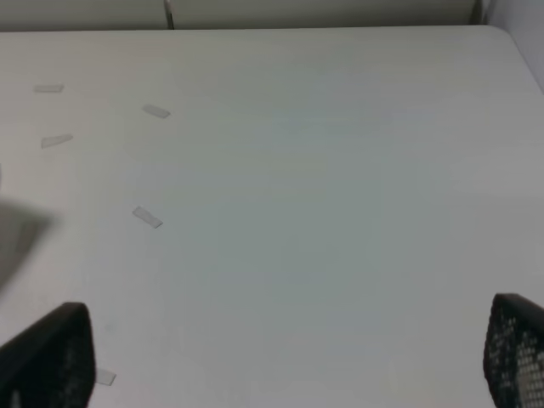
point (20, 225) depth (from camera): 47.5 cm.
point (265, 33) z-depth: 69.0 cm.
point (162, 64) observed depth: 64.8 cm.
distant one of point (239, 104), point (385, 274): Point (239, 104).
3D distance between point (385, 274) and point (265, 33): 40.1 cm.
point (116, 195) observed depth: 49.9 cm.
